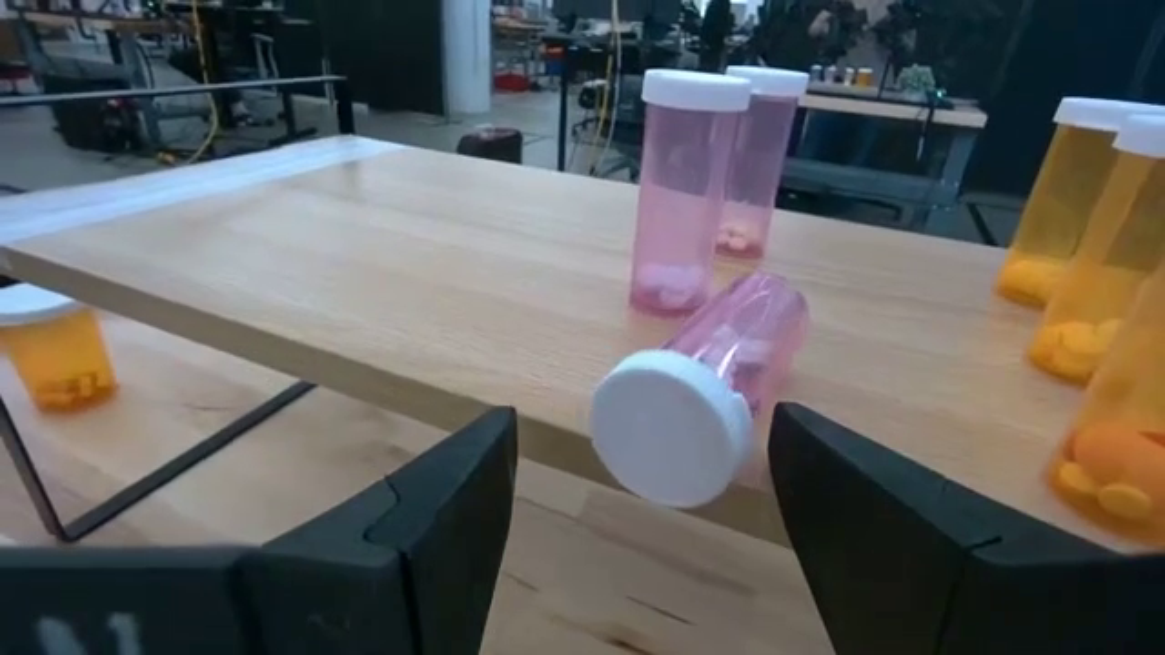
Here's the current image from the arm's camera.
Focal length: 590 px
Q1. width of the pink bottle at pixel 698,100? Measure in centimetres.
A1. Probably around 2.2 cm.

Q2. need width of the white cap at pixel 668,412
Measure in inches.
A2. roughly 1.0 in

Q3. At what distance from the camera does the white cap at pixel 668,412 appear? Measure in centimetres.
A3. The depth is 9.1 cm.

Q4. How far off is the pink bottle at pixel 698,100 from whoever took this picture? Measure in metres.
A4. 0.140 m.

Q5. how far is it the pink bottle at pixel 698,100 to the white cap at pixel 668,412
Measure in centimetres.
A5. Around 8.4 cm, point to point.

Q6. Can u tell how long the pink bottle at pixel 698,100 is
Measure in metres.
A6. I'd put the pink bottle at pixel 698,100 at 0.060 m.

